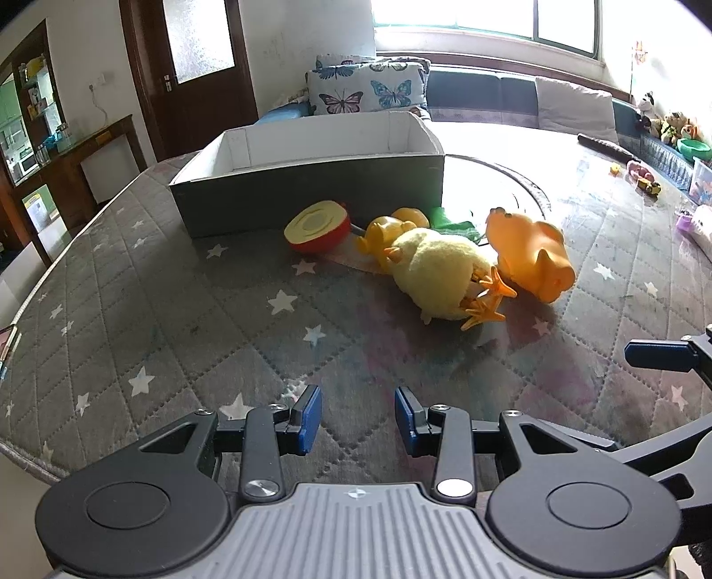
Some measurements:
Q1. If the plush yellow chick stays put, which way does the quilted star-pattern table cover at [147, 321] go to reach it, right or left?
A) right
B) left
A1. A) right

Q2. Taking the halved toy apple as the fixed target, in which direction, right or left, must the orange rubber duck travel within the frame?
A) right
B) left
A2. B) left

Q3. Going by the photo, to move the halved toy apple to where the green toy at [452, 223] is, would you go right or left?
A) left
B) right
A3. B) right

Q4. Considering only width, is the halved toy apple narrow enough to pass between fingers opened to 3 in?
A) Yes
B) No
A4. A) Yes

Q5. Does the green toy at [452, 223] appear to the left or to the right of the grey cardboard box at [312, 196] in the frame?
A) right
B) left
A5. A) right

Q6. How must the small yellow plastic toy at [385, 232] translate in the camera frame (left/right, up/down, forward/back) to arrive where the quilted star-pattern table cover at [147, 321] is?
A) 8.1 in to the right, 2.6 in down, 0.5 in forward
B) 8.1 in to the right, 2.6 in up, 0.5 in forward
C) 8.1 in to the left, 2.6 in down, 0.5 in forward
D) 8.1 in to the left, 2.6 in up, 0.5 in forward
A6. C) 8.1 in to the left, 2.6 in down, 0.5 in forward

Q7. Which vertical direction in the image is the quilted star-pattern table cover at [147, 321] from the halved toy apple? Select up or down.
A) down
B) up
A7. A) down

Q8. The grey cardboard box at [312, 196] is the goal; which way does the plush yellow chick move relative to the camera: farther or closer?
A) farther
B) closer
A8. A) farther

